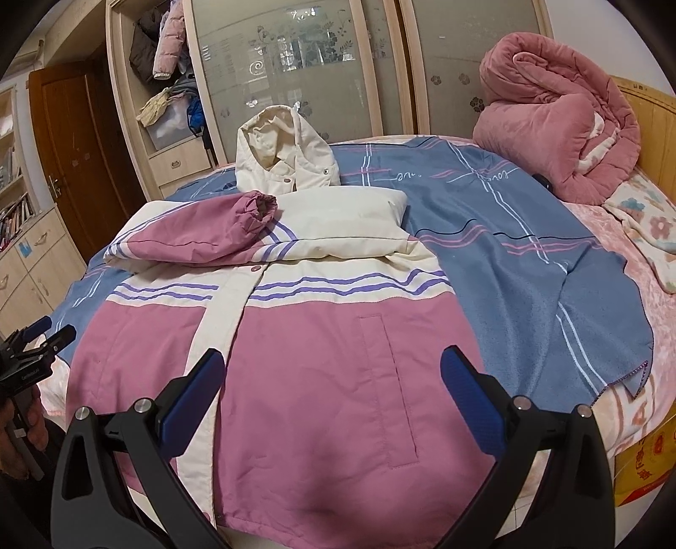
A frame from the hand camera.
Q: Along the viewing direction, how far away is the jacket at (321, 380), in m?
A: Roughly 0.205 m.
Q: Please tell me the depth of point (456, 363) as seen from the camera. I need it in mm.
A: 97 mm or so.
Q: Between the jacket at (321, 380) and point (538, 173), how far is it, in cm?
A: 70.6 cm or so.
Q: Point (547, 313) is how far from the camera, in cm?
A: Close to 19.3 cm.
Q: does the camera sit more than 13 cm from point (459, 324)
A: yes
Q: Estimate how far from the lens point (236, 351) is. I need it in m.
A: The camera is 0.243 m from point (236, 351).
